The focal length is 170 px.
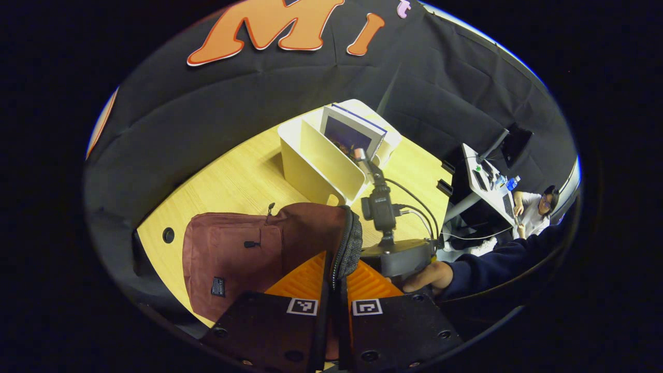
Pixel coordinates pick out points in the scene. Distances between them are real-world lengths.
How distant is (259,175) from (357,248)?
42.9 cm

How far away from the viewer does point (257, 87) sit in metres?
0.332

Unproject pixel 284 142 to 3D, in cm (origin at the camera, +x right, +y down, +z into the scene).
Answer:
(-10.2, -11.8, 34.0)

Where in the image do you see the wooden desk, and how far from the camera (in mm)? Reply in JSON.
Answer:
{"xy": [233, 181], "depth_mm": 436}

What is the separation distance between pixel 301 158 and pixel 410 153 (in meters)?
0.557

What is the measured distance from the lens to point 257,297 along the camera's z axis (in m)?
0.063

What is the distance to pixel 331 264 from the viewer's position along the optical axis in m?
0.112

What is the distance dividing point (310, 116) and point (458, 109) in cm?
111.4

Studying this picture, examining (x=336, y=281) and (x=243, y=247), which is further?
(x=243, y=247)

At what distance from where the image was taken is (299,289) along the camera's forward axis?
0.082 m

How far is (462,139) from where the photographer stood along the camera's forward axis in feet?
2.978

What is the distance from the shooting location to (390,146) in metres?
0.459

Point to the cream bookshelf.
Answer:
[321,166]

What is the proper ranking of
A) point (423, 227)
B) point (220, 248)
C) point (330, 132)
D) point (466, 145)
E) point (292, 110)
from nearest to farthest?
point (220, 248)
point (330, 132)
point (423, 227)
point (292, 110)
point (466, 145)

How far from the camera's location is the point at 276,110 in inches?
19.39

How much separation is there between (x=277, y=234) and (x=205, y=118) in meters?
0.363

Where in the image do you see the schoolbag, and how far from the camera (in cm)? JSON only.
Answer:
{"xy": [233, 256], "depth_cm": 25.7}

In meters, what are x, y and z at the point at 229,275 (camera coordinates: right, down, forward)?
(-0.193, 0.187, 0.234)

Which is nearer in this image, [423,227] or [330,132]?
[330,132]

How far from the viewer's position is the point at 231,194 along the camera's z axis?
412 millimetres
